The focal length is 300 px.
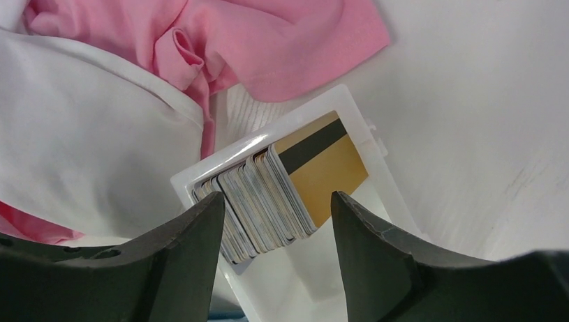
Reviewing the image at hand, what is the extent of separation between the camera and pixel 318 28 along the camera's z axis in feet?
0.672

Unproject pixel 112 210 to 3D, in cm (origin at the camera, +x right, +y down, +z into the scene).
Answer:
(-13.4, 3.8, 23.2)

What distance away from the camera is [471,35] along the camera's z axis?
203mm

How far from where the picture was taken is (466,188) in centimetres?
22.3

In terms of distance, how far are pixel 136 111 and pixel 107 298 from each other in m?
0.194

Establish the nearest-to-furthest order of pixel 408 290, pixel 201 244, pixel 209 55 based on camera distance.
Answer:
pixel 408 290 → pixel 201 244 → pixel 209 55

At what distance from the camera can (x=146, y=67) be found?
219 millimetres

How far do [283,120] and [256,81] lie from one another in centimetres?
5.7

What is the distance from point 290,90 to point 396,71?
0.256 feet

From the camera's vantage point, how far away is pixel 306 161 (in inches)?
6.98

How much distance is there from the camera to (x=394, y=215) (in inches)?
6.72

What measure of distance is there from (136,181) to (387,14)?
0.219m

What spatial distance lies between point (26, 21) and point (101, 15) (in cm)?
7.4

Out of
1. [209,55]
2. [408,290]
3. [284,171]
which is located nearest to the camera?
[408,290]

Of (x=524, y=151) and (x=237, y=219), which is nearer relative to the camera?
(x=237, y=219)

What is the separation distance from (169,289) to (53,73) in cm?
20.5

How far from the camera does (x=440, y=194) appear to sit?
0.228 m

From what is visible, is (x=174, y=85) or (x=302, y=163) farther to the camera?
(x=174, y=85)

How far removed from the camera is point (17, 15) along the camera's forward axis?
22.9 cm

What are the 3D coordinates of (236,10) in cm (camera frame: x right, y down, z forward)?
(-3.2, -10.1, 20.0)

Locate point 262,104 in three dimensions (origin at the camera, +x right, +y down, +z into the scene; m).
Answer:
(-0.018, -0.045, 0.242)

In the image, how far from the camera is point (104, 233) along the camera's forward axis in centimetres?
24.9

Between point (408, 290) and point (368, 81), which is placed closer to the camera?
point (408, 290)
